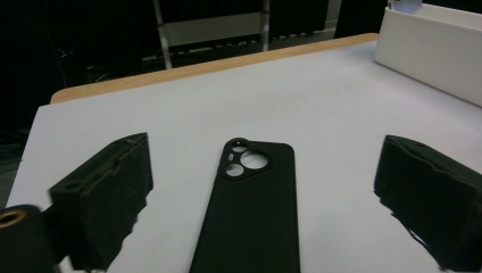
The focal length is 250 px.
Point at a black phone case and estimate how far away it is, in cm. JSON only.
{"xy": [248, 243], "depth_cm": 18.5}
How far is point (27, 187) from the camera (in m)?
0.238
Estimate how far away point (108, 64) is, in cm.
171.1
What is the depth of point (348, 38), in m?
0.629
